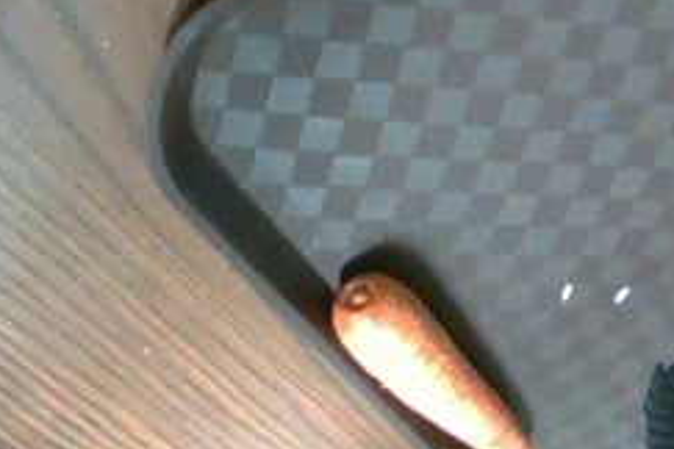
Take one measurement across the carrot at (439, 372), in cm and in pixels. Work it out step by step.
Real size ~ 2.4 cm
Edge pixels: (405, 402), (460, 356)
Size in pixels = sqrt((460 - 405)**2 + (402 - 356)**2) = 72 px
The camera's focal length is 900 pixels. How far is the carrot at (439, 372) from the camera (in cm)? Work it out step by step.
Distance from the camera = focal length * real size / size in pixels = 900 * 2.4 / 72 = 30.0 cm
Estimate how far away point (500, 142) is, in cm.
28.6
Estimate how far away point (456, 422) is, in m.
0.32
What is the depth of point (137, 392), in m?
0.32
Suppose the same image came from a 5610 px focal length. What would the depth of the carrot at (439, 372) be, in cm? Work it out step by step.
Distance from the camera = focal length * real size / size in pixels = 5610 * 2.4 / 72 = 187.0 cm
